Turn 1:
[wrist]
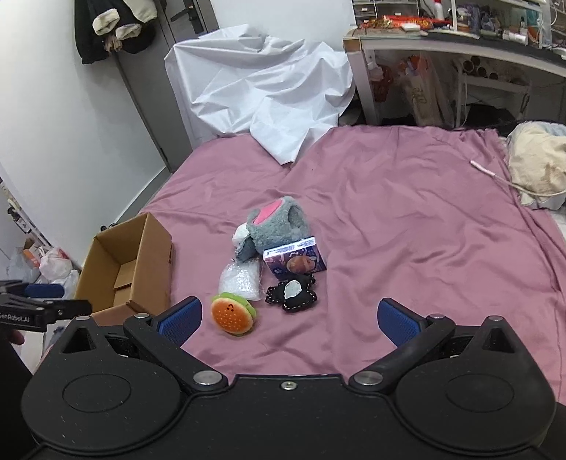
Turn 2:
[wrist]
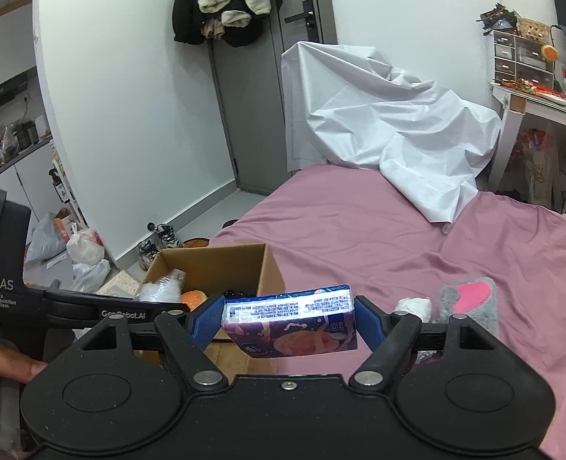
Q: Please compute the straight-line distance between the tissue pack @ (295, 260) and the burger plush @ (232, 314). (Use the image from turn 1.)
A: 4.1in
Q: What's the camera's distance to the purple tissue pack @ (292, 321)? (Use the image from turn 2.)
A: 4.7in
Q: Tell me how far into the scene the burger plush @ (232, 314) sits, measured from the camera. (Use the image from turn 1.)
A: 12.8in
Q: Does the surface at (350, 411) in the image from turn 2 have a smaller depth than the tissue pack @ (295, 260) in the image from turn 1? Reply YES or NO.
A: YES
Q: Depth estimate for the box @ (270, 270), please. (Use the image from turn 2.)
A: 11.6in
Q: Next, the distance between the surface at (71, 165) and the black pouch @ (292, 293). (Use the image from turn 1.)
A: 58.1in
